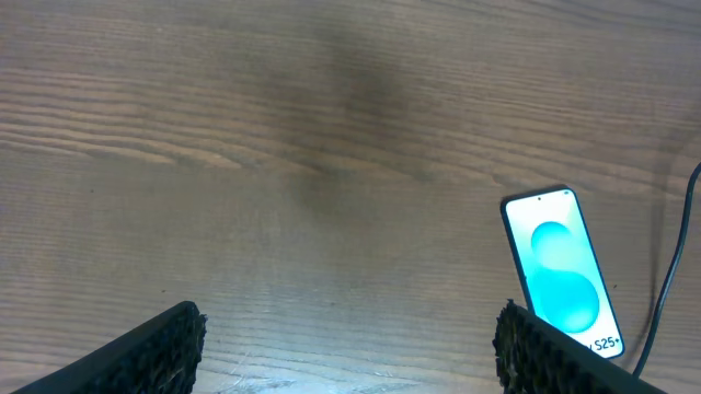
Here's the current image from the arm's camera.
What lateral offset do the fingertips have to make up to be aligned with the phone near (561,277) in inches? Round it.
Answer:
right by 7 inches
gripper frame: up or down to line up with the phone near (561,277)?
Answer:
down
